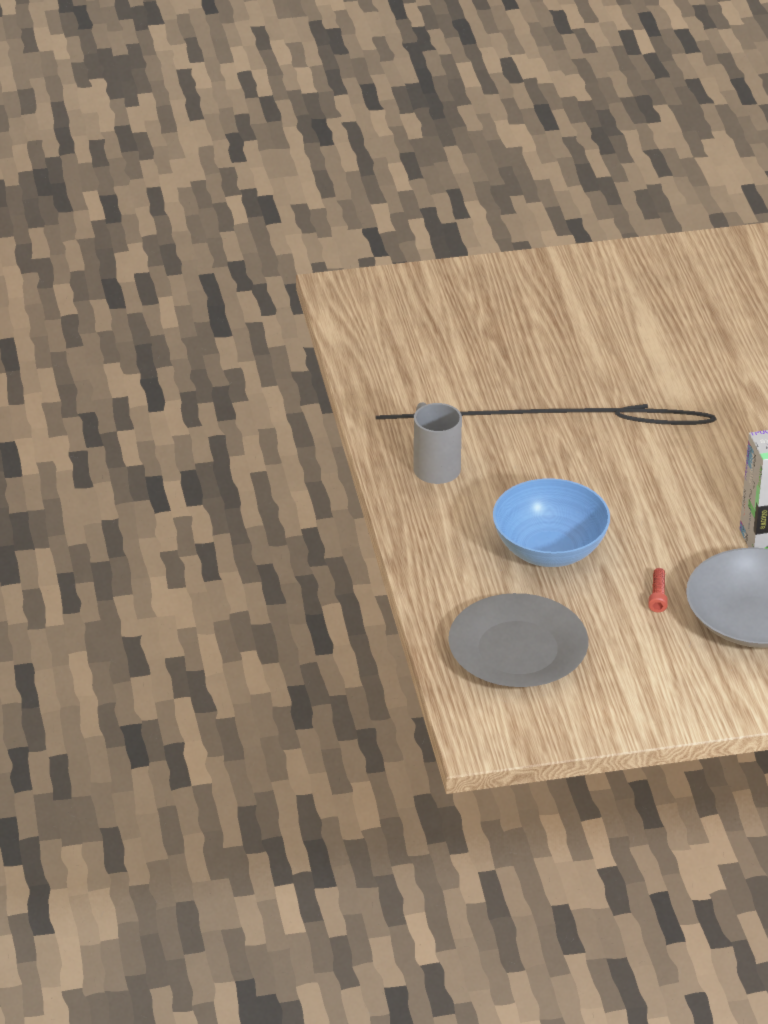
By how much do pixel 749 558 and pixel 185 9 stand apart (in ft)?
9.43

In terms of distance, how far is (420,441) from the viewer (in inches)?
163.72

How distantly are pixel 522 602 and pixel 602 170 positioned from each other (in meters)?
2.21

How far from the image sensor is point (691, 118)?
6183 mm

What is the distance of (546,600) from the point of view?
3.98 metres

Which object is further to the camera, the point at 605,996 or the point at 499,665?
the point at 605,996

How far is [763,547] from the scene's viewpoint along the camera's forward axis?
4.07 metres

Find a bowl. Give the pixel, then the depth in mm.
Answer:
(551, 521), 4117 mm

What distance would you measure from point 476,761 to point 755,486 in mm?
560

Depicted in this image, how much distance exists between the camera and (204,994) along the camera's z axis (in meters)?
4.39

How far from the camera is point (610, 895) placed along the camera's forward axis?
4.54 metres

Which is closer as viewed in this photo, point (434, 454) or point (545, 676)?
point (545, 676)

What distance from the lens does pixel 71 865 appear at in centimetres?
458.7

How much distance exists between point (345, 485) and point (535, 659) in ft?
4.63

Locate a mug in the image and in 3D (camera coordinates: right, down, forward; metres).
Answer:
[437,442], at (0.072, -0.094, 4.147)

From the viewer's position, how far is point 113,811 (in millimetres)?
4674

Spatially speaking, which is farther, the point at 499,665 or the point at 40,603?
the point at 40,603

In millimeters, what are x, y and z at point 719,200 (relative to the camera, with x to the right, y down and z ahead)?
(651, -604, 5956)

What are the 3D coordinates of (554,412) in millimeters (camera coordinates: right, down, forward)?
(239, -140, 4312)
